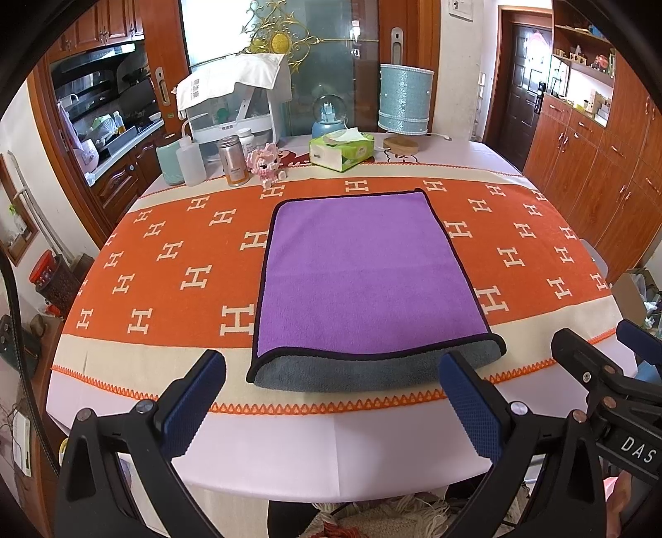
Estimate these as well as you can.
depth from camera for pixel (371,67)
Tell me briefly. Maybe 59.0 centimetres.
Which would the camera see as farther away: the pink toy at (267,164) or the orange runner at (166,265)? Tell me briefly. The pink toy, by depth.
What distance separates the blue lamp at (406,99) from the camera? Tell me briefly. 47.9 centimetres, roughly.
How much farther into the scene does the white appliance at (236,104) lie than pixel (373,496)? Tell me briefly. 36.8 centimetres behind.
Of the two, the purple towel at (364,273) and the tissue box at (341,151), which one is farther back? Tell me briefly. The tissue box, by depth.
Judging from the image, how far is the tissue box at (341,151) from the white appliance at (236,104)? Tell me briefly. approx 35.9 centimetres
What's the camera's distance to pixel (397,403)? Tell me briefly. Its depth is about 23.8 centimetres.
